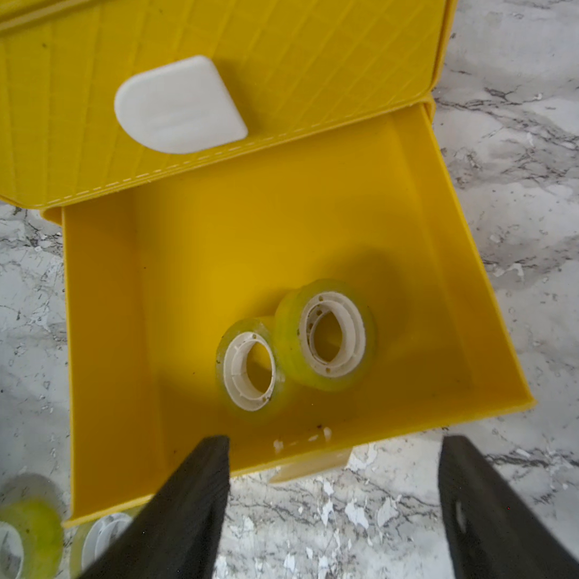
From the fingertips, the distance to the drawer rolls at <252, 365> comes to 4 in.
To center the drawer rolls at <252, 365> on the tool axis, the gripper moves 2 in to the left and 2 in down.
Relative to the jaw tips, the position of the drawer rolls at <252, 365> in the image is higher.
